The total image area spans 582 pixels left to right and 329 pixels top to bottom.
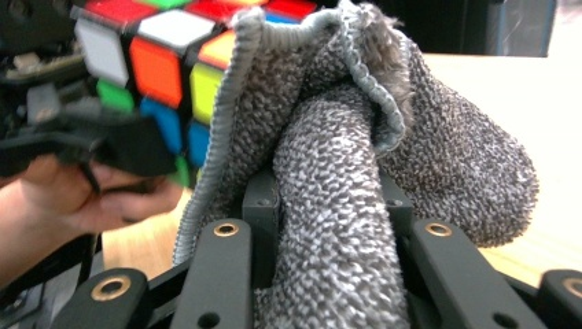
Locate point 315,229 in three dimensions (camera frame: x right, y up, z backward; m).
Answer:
(0.006, -0.015, -0.068)

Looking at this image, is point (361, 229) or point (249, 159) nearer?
point (361, 229)

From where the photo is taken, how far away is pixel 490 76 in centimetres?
40.9

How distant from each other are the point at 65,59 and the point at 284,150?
13.4cm

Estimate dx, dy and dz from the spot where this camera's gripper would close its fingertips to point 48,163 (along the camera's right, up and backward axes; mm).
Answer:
(-132, 9, -38)

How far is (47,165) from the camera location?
15.1 cm

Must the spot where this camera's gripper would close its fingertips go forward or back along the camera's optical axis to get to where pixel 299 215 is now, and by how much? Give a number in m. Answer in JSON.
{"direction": "back", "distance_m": 0.040}

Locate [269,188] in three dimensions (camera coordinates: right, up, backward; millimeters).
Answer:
(-5, -6, -81)

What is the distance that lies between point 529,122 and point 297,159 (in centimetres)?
33.3

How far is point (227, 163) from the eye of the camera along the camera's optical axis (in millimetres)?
82

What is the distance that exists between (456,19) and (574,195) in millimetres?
1217

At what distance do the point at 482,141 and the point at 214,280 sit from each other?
9.8 cm

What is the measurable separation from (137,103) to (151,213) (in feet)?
0.378

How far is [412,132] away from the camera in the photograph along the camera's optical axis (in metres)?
0.095

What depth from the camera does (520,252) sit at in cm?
19.4

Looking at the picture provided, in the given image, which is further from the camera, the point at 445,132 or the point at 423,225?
the point at 445,132

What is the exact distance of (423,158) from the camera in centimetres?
9.8

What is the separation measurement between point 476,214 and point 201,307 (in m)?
0.095

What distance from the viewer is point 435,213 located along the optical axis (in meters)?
0.104

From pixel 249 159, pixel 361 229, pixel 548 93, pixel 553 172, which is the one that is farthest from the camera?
pixel 548 93

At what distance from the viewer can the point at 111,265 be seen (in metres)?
0.302

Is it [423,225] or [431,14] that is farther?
[431,14]

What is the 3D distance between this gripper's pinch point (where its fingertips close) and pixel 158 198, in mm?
126

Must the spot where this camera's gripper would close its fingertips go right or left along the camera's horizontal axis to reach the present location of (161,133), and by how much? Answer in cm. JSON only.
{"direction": "left", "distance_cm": 5.3}

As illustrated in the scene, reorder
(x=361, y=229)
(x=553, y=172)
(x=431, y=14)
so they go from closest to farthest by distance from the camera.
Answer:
(x=361, y=229) < (x=553, y=172) < (x=431, y=14)

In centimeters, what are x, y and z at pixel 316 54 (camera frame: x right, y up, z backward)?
(0.7, 3.0, -8.0)

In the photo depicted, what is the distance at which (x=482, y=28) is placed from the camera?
46.39 inches
